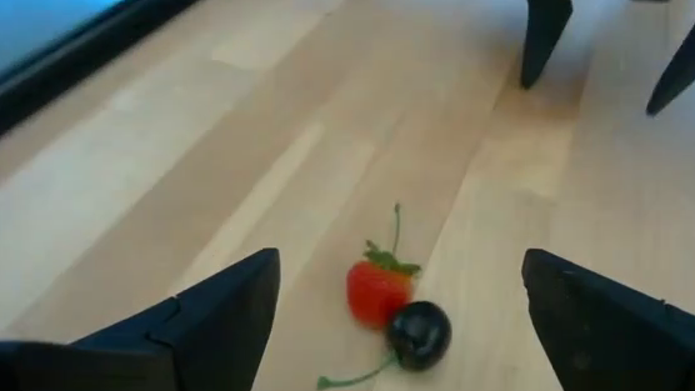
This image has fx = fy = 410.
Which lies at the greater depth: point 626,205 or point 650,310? point 626,205
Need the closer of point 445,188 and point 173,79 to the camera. point 445,188
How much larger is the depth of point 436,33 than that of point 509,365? 15 cm
